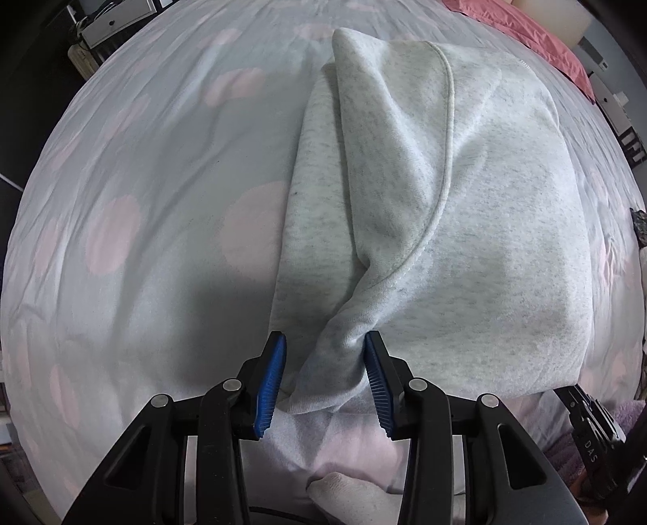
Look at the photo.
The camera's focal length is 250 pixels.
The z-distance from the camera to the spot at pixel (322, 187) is 142 mm.
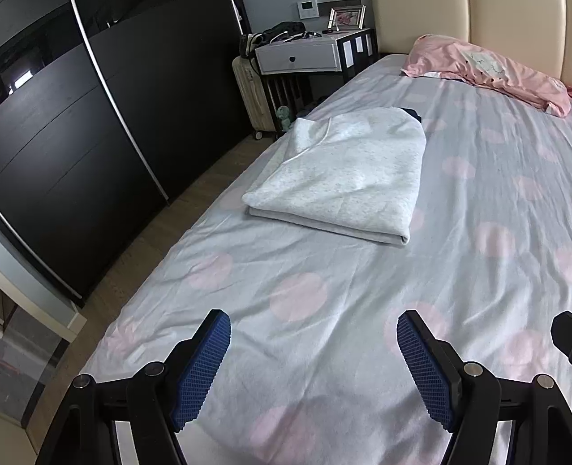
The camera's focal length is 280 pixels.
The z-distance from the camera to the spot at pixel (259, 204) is 407 mm.
